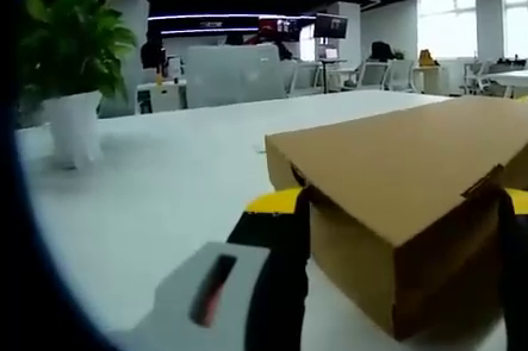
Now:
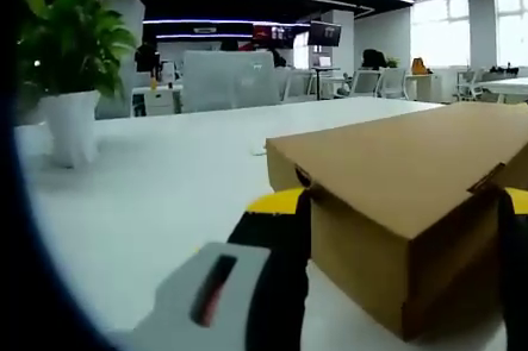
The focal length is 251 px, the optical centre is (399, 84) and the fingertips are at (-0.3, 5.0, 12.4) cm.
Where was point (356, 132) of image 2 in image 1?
[356, 129]
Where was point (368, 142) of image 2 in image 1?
[368, 138]
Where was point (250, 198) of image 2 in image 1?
[250, 197]
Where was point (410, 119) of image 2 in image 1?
[411, 115]
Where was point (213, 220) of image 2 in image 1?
[216, 218]
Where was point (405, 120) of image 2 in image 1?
[406, 116]
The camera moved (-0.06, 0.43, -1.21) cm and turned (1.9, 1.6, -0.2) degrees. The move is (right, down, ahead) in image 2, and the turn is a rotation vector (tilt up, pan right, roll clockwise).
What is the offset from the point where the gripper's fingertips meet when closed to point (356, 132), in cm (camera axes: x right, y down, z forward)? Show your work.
Match in image 1: (356, 129)
Lens distortion: small
With the camera's turn undone = (356, 129) rotated by (-1.9, -1.6, 0.2) degrees = (348, 138)
Shift in x = 348 − 356 = -8 px, too small to triangulate
Depth by eye ≈ 18.9 cm
Right of the camera = (x − centre x) × depth / focal length = (356 − 399) × 18.9 / 251 = -3.2 cm
Down from the camera = (y − centre y) × depth / focal length = (132 − 84) × 18.9 / 251 = 3.6 cm
From the fingertips = (right, down, depth) − fingertips = (-3.2, 3.6, 18.9) − (-0.3, 5.0, 12.4) = (-2.9, -1.4, 6.5) cm
Between the fingers? no
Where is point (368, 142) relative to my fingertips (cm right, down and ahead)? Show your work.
Match in image 1: (368, 138)
Lens distortion: small
With the camera's turn undone = (368, 138) rotated by (-1.9, -1.6, 0.2) degrees = (360, 147)
Shift in x = 360 − 368 = -8 px, too small to triangulate
Depth by eye ≈ 16.8 cm
Right of the camera = (x − centre x) × depth / focal length = (368 − 399) × 16.8 / 251 = -2.1 cm
Down from the camera = (y − centre y) × depth / focal length = (142 − 84) × 16.8 / 251 = 3.9 cm
From the fingertips = (right, down, depth) − fingertips = (-2.1, 3.9, 16.8) − (-0.3, 5.0, 12.4) = (-1.8, -1.1, 4.4) cm
Between the fingers? no
